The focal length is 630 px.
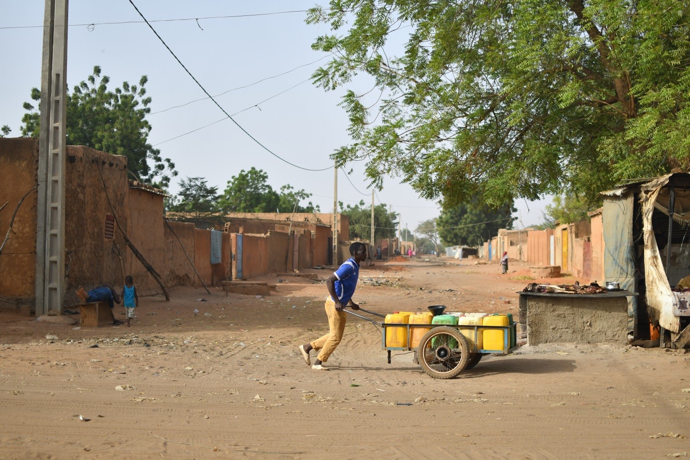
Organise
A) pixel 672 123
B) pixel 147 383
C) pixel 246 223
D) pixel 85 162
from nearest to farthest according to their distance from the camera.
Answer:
pixel 147 383 → pixel 672 123 → pixel 85 162 → pixel 246 223

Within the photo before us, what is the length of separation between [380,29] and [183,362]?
8094 millimetres

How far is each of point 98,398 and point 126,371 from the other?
1742mm

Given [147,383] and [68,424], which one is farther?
[147,383]

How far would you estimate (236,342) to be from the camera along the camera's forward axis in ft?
36.8

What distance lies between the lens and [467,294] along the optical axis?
22281mm

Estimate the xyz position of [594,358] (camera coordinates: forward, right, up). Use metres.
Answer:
(8.95, 3.53, -1.82)

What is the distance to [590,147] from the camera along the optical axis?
41.9 feet

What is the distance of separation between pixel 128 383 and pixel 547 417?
15.3ft

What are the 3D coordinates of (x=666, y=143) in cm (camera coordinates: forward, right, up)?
(930, 473, 127)

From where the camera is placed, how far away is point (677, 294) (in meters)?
9.02

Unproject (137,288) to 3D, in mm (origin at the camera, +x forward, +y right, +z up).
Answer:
(16766, -5500, -1560)

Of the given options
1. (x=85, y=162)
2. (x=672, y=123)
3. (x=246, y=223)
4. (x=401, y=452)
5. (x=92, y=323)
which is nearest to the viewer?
(x=401, y=452)

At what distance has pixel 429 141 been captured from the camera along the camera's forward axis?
1297 cm

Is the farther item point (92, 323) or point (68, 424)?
point (92, 323)

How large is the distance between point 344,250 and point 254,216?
8140 mm

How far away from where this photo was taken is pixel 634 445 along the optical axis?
499cm

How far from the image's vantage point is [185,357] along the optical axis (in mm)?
9508

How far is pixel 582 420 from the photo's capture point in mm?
5762

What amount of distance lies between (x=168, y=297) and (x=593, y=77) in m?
11.4

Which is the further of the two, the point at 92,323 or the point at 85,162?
the point at 85,162

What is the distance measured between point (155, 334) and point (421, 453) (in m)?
7.91

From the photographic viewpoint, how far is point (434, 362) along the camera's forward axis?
28.0 feet
